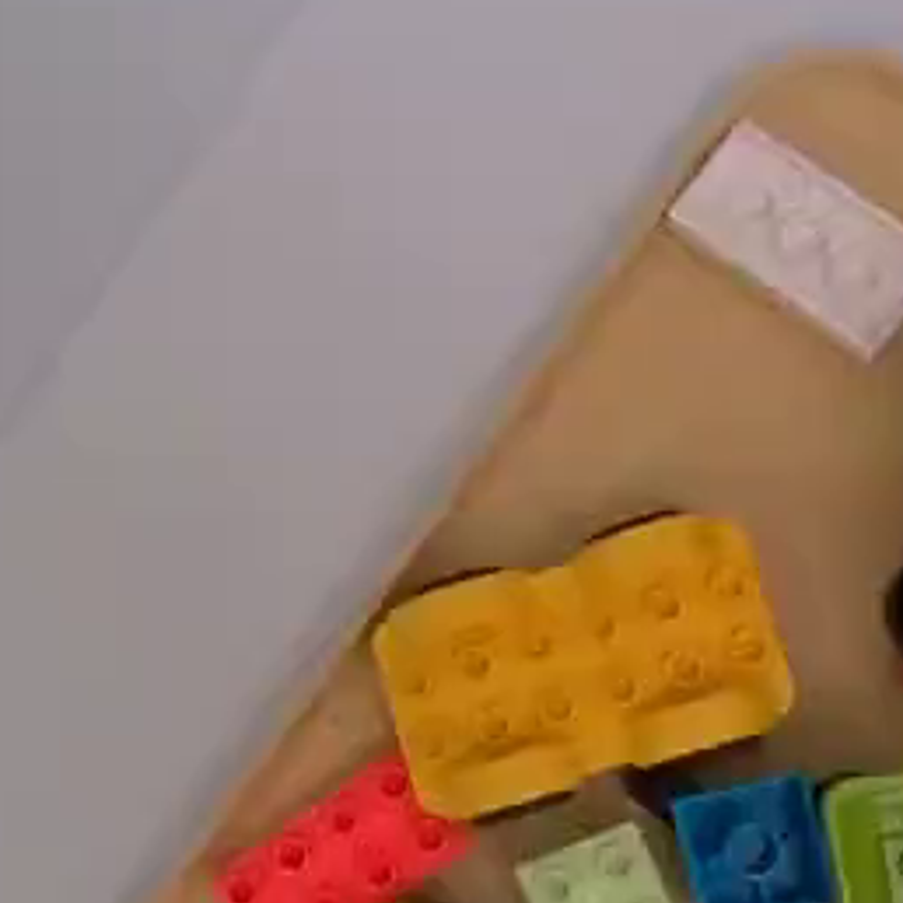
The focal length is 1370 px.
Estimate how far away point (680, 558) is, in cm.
34.2
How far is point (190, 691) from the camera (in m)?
0.388
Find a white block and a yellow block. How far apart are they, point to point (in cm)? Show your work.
White block: at (764, 211), depth ≈ 36.4 cm
Yellow block: at (530, 684), depth ≈ 34.5 cm
Offset across the image ≈ 14.1 cm
Depth offset = 36.4 - 34.5 = 1.9 cm
Distance = sqrt(offset across the image^2 + depth offset^2) = sqrt(14.1^2 + 1.9^2) = 14.2 cm
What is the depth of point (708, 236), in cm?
36.3
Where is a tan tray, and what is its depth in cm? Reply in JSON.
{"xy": [684, 393], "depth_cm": 36.9}
